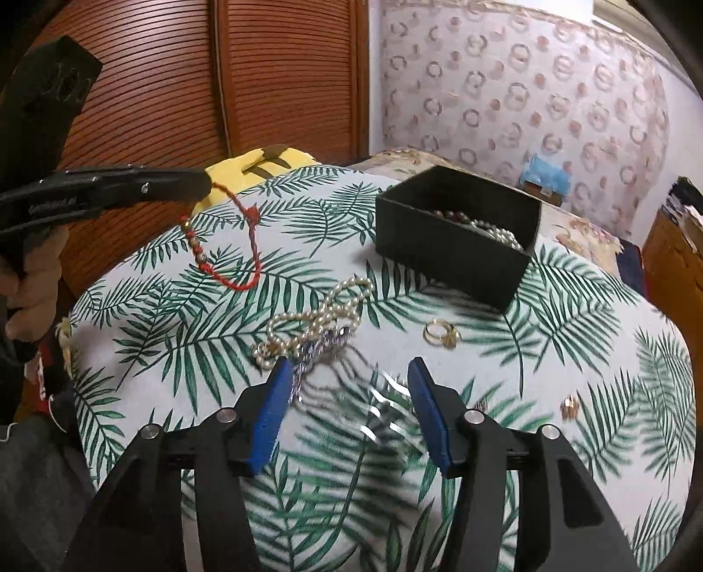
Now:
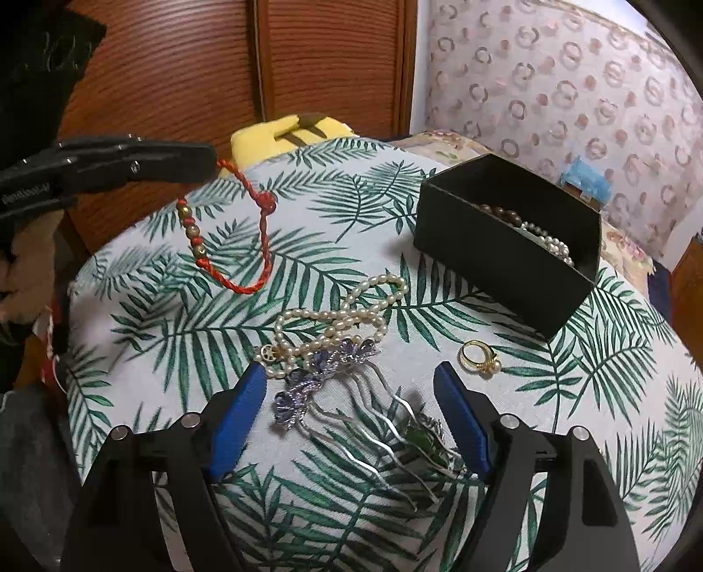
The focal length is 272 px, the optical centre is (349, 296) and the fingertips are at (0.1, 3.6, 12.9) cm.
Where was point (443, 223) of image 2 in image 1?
[399, 230]
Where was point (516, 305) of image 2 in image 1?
[470, 288]
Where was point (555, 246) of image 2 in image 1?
[502, 235]
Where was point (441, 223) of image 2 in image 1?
[397, 230]
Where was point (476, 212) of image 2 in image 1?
[427, 217]
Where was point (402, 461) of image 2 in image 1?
[388, 422]
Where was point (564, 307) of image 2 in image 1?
[513, 283]
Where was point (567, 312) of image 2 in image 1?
[515, 286]
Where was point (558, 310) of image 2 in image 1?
[508, 287]
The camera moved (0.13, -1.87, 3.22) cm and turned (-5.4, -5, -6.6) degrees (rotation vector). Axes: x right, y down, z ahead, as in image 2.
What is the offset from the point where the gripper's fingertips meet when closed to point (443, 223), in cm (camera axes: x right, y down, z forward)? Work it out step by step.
Same point in image 1: (399, 230)
Lens distortion: too large to triangulate
Depth by eye ≈ 16.9 cm
Right of the camera ≈ 6.3 cm
Down from the camera ≈ -4.9 cm
Offset = (right, down, depth) − fingertips = (6.3, -4.9, 16.9) − (0.1, 3.6, 12.9) = (6.2, -8.5, 4.0) cm
Would closing now pinch that exact spot? no
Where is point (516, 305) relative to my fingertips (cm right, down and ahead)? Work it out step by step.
Same point in image 1: (470, 288)
Lens distortion: noticeable, but triangulation still works here
With the camera's turn undone = (470, 288) rotated by (5.4, 5, 6.6) degrees = (502, 277)
Parallax in y = 277 − 305 = -28 px
Pixels from centre = 277 − 296 = -19 px
Depth = (focal length × move down − pixels from centre × move ahead) / parallax = (272 × (-1.87) − (-19) × 3.22) / (-28) = (-508.64 − (-61.18)) / (-28) = -447.46 / (-28) = 16.0 cm
Right of the camera ≈ 11.3 cm
Down from the camera ≈ 0.6 cm
Offset = (right, down, depth) − fingertips = (11.3, 0.6, 16.0) − (0.1, 3.6, 12.9) = (11.2, -3.0, 3.1) cm
Would closing now pinch that exact spot? no
